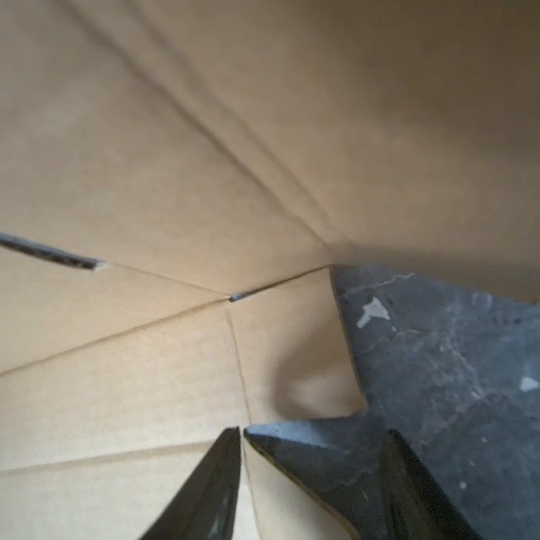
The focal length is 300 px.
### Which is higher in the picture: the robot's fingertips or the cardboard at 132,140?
The cardboard at 132,140.

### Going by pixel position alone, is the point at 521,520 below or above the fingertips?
Below.

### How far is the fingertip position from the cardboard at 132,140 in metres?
0.09 m.

